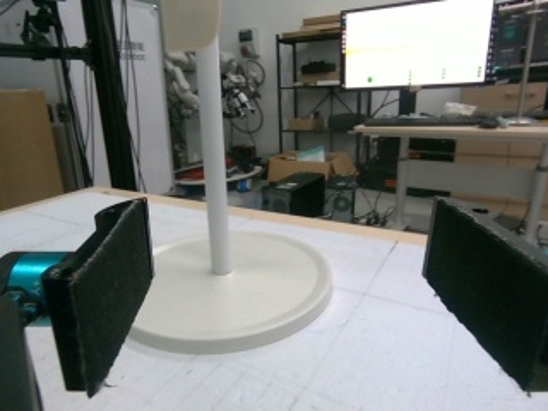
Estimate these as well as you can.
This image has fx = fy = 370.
**Question:** Is it pixel column 425, row 142 or pixel column 173, row 98 that's farther from the camera?
**Answer:** pixel column 173, row 98

**Question:** Is it pixel column 317, row 244 or pixel column 281, row 180 that's farther from the camera?
**Answer:** pixel column 281, row 180

**Question:** Is it pixel column 38, row 365 or pixel column 430, row 100 that's farther from the camera?
**Answer:** pixel column 430, row 100

**Question:** What depth would a depth sensor at the camera report for pixel column 247, row 41 in centimetres? No need to be exact. Number only.
**Answer:** 361

